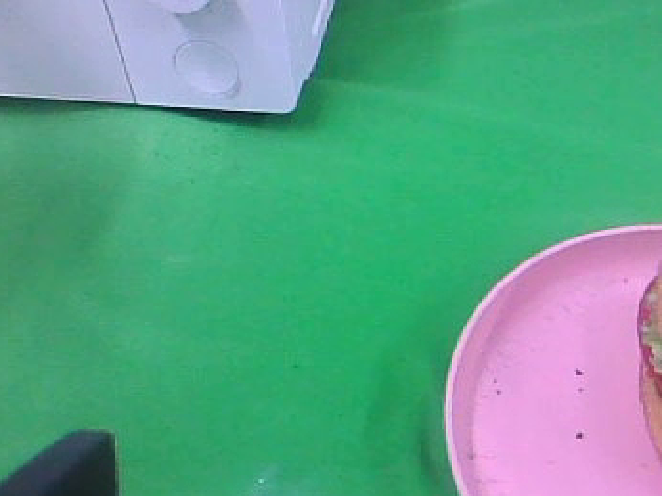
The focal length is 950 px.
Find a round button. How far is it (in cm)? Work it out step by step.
Location: (207, 69)
Endpoints: (176, 67), (236, 67)
Span in pixels = 236 - 176 = 60 px
True span ~ 3.2 cm
Depth = focal length * true span / span in pixels = 950 * 3.2 / 60 = 50.7 cm
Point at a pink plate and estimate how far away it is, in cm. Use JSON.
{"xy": [569, 493], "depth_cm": 40.9}
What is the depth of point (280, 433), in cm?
43.0
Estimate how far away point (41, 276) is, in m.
0.489
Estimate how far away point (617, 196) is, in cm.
51.8
